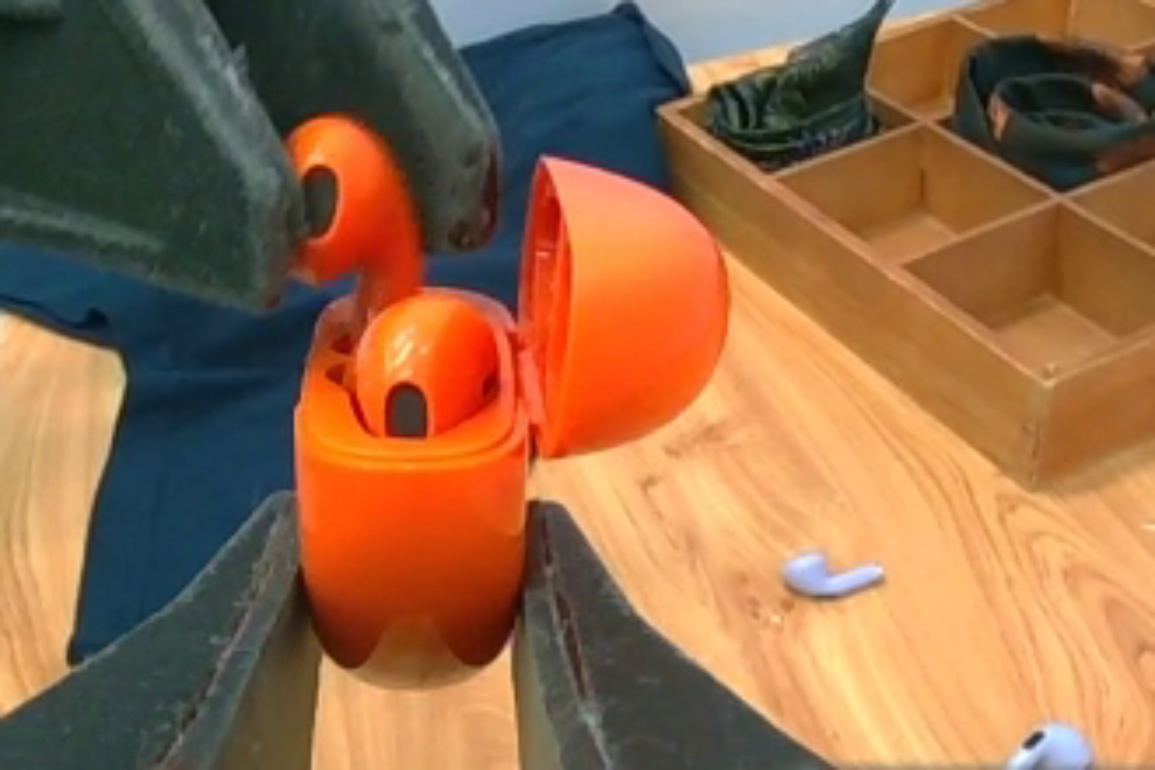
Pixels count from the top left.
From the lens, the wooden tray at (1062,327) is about 0.550 metres away.
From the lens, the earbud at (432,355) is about 0.114 metres away.
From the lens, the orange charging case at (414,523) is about 0.111 metres away.
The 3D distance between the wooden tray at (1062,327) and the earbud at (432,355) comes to 0.497 metres.
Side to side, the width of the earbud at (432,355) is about 0.013 metres.
